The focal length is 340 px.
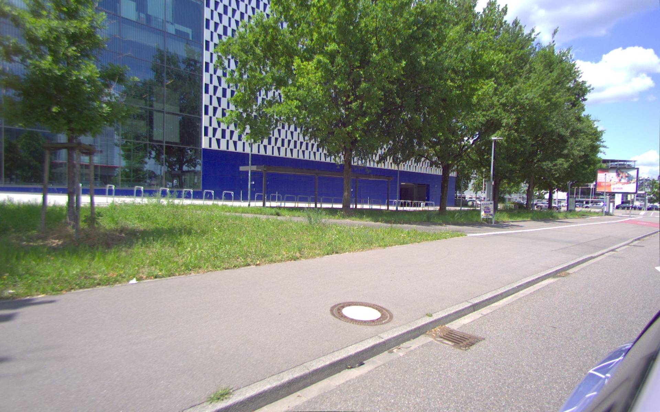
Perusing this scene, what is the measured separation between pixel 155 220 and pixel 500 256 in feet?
29.4

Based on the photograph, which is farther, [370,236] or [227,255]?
[370,236]

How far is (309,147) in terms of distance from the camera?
32.4 m

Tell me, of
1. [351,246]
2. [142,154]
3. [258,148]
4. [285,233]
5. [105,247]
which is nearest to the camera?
[105,247]

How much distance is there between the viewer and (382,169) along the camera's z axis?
40684 millimetres

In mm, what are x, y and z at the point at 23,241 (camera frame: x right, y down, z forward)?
(-5348, 680, 6036)

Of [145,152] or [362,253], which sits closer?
[362,253]

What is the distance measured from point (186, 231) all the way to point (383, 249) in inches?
185

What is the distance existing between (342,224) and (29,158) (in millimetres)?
18385

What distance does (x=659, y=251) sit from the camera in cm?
1106

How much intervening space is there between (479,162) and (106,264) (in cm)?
3568

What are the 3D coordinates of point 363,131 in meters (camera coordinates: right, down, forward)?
(1.85, -3.27, 16.47)

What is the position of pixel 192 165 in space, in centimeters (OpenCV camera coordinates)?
(-1389, -370, 3557)

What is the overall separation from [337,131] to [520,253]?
10.2 m

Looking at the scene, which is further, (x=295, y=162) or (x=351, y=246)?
(x=295, y=162)

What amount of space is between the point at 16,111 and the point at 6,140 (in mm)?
16031

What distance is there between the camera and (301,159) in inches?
1257

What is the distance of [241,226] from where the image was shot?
9418 mm

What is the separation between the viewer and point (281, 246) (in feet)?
24.4

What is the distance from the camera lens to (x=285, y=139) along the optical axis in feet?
99.8

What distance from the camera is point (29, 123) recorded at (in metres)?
6.24

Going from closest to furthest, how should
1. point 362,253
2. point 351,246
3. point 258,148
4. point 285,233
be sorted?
point 362,253, point 351,246, point 285,233, point 258,148

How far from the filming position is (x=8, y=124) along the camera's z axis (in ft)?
20.1
